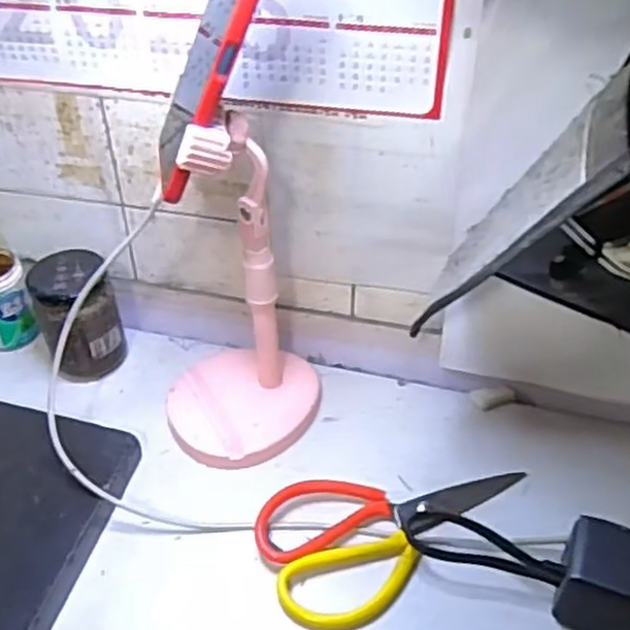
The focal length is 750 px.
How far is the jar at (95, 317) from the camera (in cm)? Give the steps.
Opposite edges: (57, 252), (101, 378)
Actual size ≈ 11.5 cm
Size in the image = √((101 − 57)² + (378 − 252)²) = 133 px
Distance from the camera = focal length × actual size ÷ size in the image = 750 × 11.5 ÷ 133 = 64.8 cm
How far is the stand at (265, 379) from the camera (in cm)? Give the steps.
Opposite edges: (263, 151), (198, 462)
Actual size ≈ 22.7 cm
Size in the image = √((263 − 198)² + (462 − 151)²) = 318 px
Distance from the camera = focal length × actual size ÷ size in the image = 750 × 22.7 ÷ 318 = 53.5 cm
